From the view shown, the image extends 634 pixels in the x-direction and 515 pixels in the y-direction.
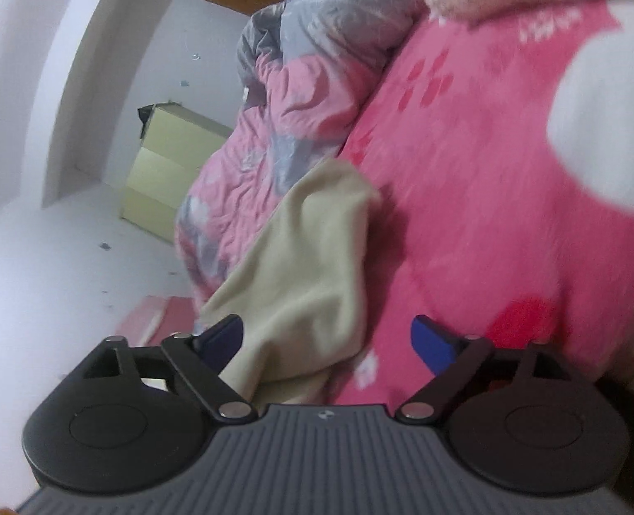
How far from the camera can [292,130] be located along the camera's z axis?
0.600m

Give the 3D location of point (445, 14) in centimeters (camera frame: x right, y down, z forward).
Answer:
(14.0, -26.8, 24.1)

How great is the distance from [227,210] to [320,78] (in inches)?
24.63

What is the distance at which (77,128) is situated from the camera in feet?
7.063

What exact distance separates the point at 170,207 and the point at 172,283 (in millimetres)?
628

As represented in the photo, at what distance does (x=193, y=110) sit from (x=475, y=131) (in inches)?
107.83

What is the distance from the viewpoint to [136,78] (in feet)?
6.946

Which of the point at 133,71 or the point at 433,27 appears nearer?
the point at 433,27

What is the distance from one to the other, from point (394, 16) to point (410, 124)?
0.363m

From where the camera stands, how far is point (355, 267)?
0.189 m

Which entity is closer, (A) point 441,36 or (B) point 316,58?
(A) point 441,36

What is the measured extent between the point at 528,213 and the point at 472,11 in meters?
0.249

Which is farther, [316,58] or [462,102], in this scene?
[316,58]

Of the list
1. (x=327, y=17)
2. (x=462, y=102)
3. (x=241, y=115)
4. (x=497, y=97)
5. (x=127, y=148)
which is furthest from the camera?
(x=127, y=148)

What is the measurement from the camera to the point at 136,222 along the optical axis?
242.2 centimetres

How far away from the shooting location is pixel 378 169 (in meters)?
0.355

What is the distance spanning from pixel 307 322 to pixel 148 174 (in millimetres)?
2567

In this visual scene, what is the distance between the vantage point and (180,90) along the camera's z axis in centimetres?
224.1

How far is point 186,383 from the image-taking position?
6.6 cm

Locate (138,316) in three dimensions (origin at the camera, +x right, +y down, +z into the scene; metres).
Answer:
(-1.134, 0.380, 1.707)

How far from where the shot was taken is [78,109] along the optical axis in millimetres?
1983

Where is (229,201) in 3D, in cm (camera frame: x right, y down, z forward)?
(-30.6, -19.5, 103.8)

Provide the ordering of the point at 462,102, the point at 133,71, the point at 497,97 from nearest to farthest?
the point at 497,97, the point at 462,102, the point at 133,71
